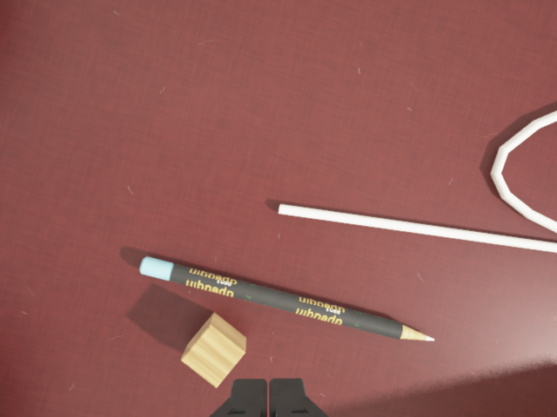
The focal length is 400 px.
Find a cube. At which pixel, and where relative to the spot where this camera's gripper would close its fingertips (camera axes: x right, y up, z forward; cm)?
(214, 350), offset (-2.6, -1.4, 7.6)

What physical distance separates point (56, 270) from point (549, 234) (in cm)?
25.1

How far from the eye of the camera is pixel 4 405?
0.195 metres

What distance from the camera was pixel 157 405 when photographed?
0.200m

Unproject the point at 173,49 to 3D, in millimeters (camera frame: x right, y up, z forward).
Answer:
(-51, 78, 197)

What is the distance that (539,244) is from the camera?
0.205 m

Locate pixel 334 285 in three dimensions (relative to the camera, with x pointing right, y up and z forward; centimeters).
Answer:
(2.9, -3.9, 20.4)

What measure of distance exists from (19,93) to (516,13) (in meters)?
0.252

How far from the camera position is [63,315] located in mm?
196

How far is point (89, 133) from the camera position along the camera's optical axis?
19.5 centimetres

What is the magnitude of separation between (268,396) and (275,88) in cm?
15.5

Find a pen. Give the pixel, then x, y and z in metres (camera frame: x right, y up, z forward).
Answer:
(278,300), at (0.000, -0.044, 0.194)

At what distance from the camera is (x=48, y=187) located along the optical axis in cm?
19.5

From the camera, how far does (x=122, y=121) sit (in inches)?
7.73

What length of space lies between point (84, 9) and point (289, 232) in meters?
0.147

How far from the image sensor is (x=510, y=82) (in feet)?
0.683
